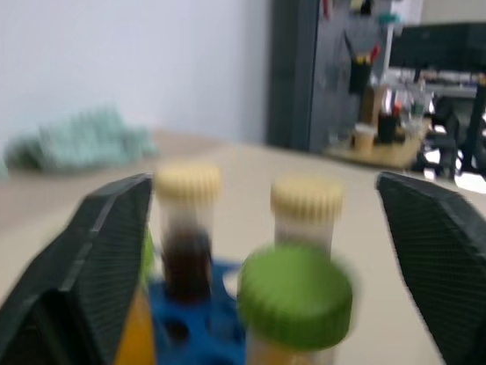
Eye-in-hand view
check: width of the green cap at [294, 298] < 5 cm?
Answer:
Yes
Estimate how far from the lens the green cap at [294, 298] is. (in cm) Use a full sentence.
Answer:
The green cap at [294, 298] lies at roughly 8.2 cm from the camera.
